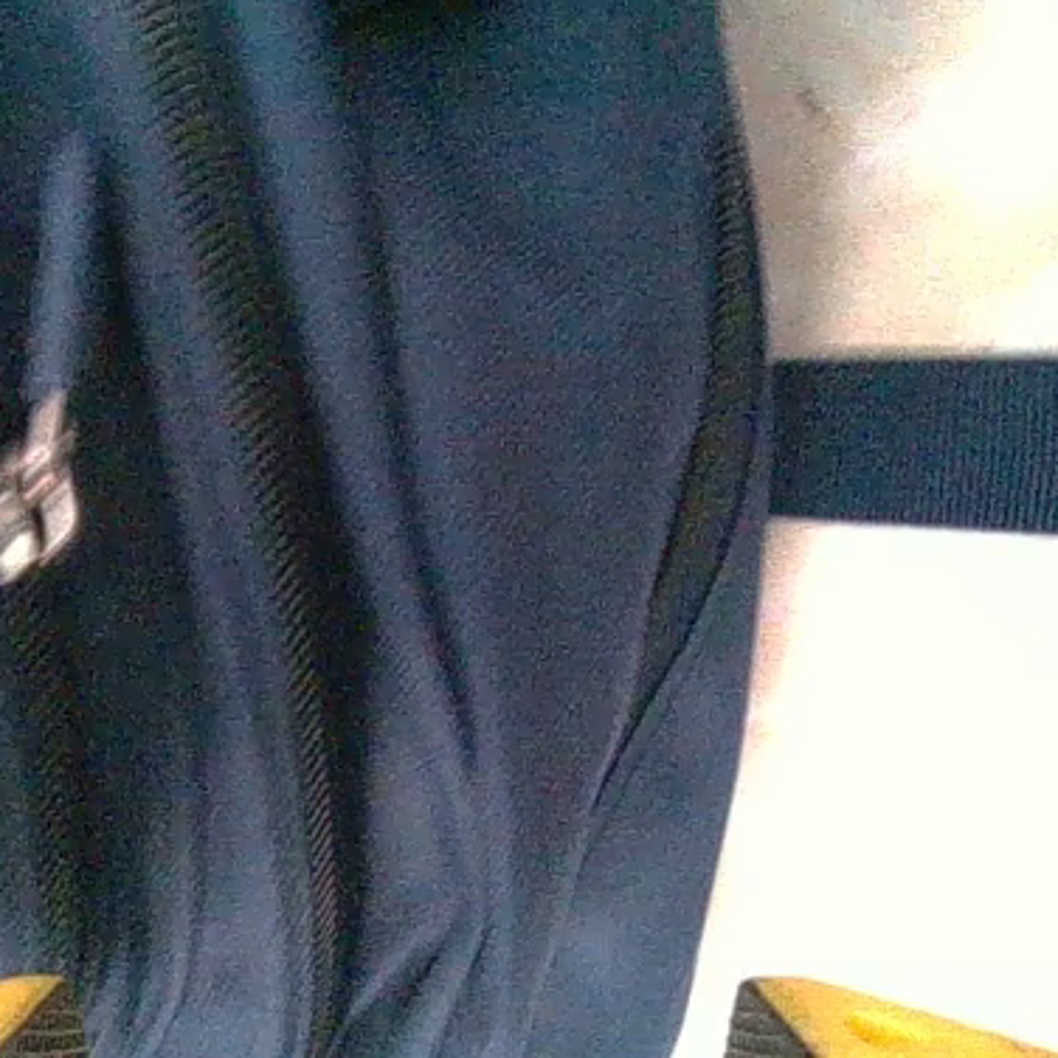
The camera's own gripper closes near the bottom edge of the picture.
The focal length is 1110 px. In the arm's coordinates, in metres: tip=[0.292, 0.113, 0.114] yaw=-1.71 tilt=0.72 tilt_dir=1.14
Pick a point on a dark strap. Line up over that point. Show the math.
Dark strap: pixel (1034, 448)
Spot straight below the gripper: (840, 705)
Offset right in the image ≈ 0.021 m
Offset up in the image ≈ 0.041 m
Image right, in the arm's axes = (cos(yaw), sin(yaw)) = (cos(-1.71), sin(-1.71)) = (-0.139, -0.990)
Image up, in the arm's axes = (-sin(yaw), cos(yaw)) = (0.990, -0.139)
Move = offset right · image right + offset up · image up = 0.021 · (-0.139, -0.990) + 0.041 · (0.990, -0.139) = (0.038, -0.026) m
Goal = tip + move = (0.292, 0.113) + (0.038, -0.026) = (0.330, 0.087) m
Distance to move = √(0.038² + (-0.026)²) = 0.046 m
Already lined up (within 0.02 m)? 0.046 ≥ 0.02, so no
